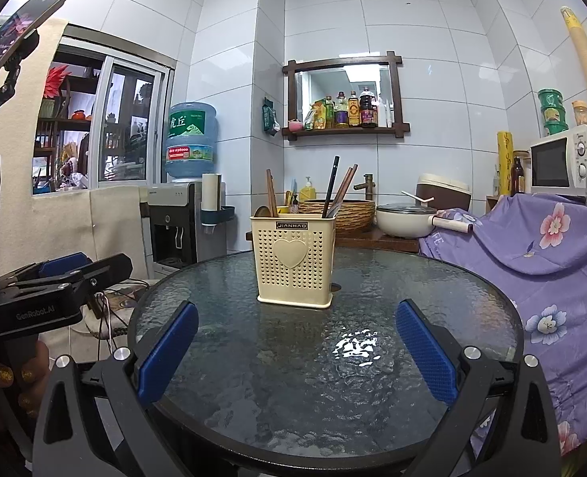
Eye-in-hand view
| distance from camera to the holder at (295, 262) | 0.408 m. |
| the pot at (401, 218) or the surface at (311, 59) in front | The pot at (401, 218). |
| camera depth of the surface at (494, 245) | 0.678 m. |
